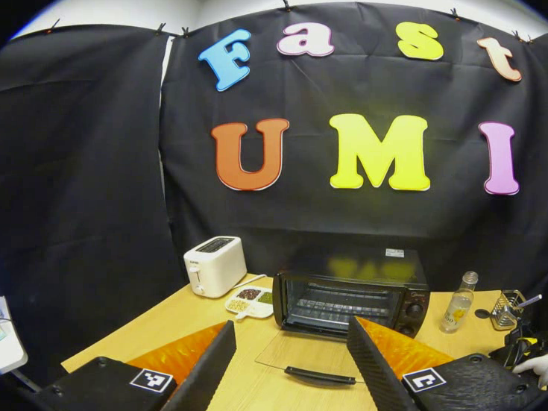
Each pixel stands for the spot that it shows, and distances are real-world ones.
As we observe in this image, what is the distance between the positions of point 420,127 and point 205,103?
2.786 ft

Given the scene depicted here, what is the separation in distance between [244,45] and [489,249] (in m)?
1.355

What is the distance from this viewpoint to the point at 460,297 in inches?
14.78

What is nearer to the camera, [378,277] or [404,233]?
[378,277]

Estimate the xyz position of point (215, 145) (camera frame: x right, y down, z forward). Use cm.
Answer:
(-24.0, -28.2, 93.1)

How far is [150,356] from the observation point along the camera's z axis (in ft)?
0.268

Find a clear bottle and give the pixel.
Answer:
[459,303]

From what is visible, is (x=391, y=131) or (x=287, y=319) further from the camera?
(x=391, y=131)

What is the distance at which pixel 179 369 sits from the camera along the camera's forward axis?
7.5 centimetres

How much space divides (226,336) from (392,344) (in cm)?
9.4

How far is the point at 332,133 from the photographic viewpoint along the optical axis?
0.780 m

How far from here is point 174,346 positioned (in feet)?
0.315

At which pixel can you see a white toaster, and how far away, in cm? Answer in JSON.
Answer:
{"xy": [215, 264], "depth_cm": 68.2}

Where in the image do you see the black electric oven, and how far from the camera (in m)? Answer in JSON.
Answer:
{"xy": [352, 299], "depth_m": 0.557}

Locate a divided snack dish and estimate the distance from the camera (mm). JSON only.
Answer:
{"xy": [250, 301], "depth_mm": 632}

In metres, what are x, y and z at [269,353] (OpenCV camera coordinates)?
(-0.018, 0.368, 0.433)

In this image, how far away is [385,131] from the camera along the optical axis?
716 millimetres

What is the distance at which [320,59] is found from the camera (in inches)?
29.73

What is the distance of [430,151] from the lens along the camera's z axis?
659 millimetres

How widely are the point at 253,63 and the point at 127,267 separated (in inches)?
42.46

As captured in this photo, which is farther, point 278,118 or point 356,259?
point 278,118

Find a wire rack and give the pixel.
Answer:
(508, 309)
